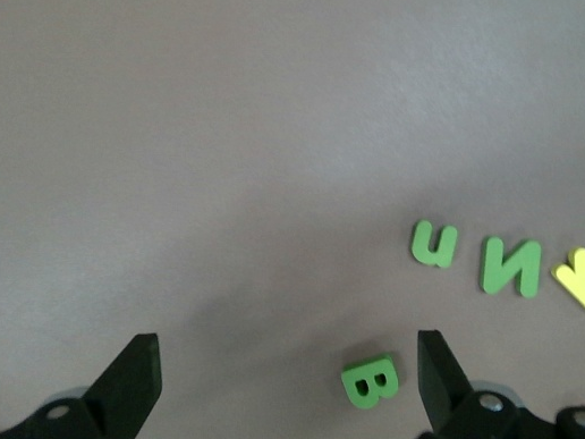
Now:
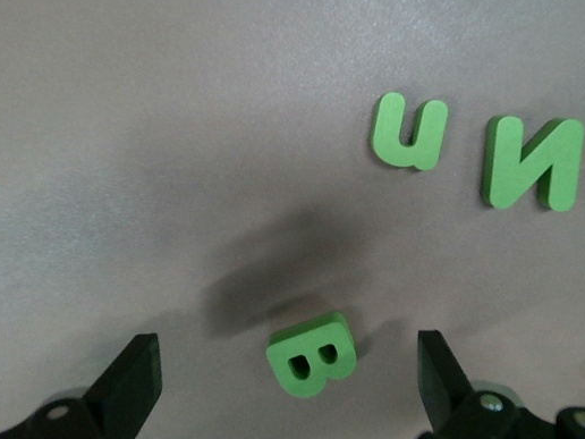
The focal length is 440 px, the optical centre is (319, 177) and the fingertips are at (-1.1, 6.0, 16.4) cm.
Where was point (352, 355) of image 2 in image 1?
[395, 382]
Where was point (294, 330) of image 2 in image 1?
[358, 363]
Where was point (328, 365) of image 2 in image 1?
[380, 387]
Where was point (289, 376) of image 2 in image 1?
[355, 393]
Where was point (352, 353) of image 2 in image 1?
[395, 380]
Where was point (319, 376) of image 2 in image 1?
[374, 394]
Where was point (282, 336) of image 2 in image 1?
[351, 366]
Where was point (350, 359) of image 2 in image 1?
[394, 384]
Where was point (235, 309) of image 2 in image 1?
[319, 347]
